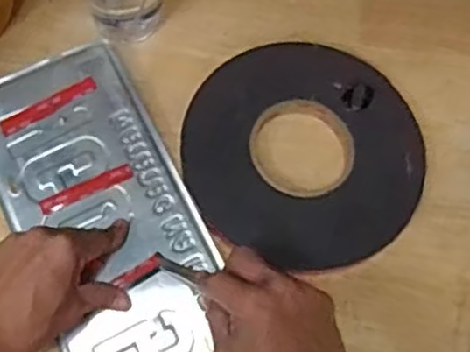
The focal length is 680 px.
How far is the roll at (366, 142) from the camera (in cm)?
55.6
